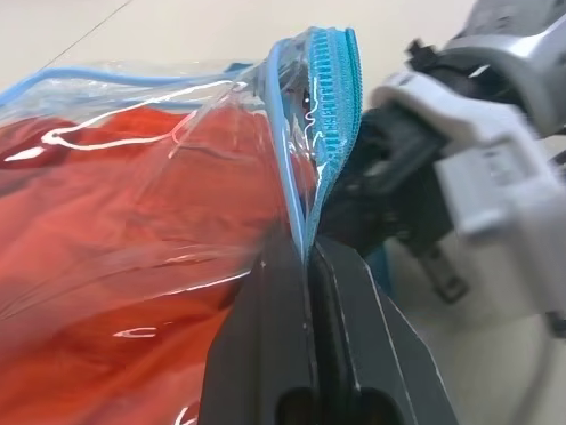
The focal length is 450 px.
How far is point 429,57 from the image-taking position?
7.42 inches

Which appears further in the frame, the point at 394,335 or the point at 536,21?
the point at 536,21

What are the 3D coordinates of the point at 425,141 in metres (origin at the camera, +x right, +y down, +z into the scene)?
(0.047, -0.024, 0.150)

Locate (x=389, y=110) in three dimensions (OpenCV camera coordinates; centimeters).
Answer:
(3.9, -3.7, 16.6)

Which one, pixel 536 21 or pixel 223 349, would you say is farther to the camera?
pixel 536 21

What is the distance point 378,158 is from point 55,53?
0.326 meters

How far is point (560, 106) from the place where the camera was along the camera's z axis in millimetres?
165

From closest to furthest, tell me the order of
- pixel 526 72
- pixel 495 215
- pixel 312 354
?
pixel 312 354, pixel 495 215, pixel 526 72

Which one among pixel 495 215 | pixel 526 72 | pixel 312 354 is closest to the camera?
pixel 312 354

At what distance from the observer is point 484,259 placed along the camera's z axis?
118 mm

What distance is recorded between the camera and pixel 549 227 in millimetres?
106

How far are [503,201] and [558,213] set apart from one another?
0.012 meters

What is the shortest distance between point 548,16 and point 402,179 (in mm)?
84

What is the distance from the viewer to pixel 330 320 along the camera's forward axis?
6.8 centimetres

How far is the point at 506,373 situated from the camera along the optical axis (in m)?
0.185

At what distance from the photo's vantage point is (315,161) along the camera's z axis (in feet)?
0.353

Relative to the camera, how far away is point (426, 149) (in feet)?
0.488

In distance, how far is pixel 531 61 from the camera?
15.9 cm

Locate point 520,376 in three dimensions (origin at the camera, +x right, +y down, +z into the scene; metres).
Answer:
(0.098, 0.068, 0.184)

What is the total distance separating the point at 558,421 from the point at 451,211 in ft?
0.377

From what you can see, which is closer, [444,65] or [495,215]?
[495,215]

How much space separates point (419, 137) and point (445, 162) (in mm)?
23

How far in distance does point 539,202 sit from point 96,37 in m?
0.391
